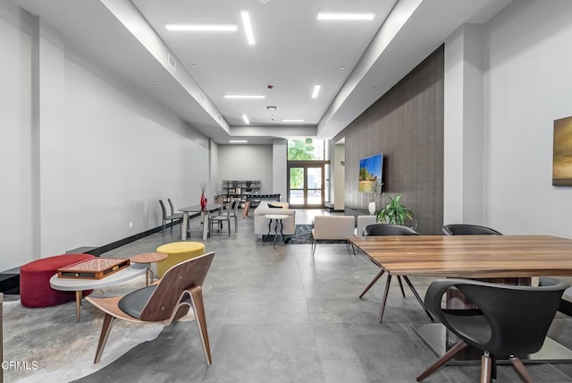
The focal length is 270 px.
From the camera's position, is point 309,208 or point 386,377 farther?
point 309,208

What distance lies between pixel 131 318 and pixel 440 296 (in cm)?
194

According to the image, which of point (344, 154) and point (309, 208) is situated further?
point (309, 208)

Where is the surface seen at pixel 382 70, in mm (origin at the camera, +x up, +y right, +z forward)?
(2363, 1874, 5242)

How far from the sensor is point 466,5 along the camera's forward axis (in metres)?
3.30

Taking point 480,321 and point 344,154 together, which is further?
point 344,154

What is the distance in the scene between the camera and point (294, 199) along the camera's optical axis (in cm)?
1459

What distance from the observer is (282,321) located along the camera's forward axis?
2590mm

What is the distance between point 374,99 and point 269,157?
8177 mm

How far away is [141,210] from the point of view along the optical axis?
647 cm

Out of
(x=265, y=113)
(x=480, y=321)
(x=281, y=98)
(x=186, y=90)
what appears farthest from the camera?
(x=265, y=113)

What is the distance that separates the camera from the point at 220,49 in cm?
529

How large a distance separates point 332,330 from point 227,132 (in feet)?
33.5

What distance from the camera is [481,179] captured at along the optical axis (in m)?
3.77

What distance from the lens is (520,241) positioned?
2.44 m

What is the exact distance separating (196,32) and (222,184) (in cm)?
1046

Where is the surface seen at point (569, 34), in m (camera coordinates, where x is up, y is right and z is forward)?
(1.56, 2.82, 2.67)

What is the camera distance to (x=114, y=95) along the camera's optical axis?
5.45 metres

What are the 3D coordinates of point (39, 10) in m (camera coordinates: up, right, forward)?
(2.34, -3.18, 3.47)

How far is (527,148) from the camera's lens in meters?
3.11

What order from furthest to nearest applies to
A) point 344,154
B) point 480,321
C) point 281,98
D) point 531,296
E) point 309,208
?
1. point 309,208
2. point 344,154
3. point 281,98
4. point 480,321
5. point 531,296

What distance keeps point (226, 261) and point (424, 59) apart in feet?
16.4

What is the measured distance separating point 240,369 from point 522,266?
6.48ft
